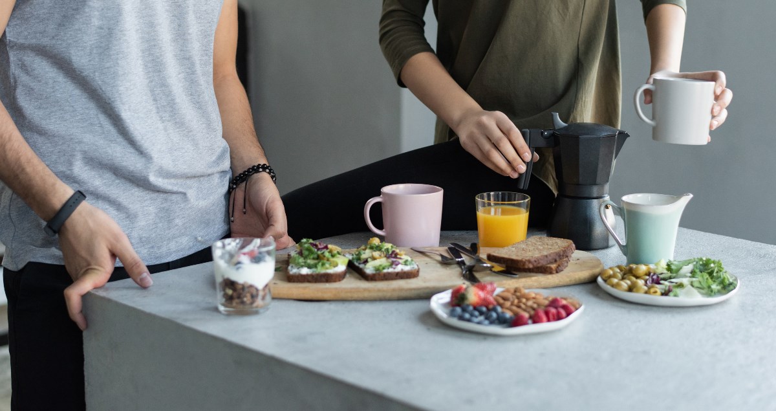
**Is the stovetop moka pot at a shallower depth than the plate of olives at column 652, row 292? (yes/no)**
No.

**Going by depth from the camera, is point column 485, row 56 the nearer one relative to point column 103, row 134? (yes/no)**
No.

**Please determine how far apart the fruit plate at column 496, row 330 and the plate of olives at column 652, row 292 are. Tell me briefly.**
About 0.26m.

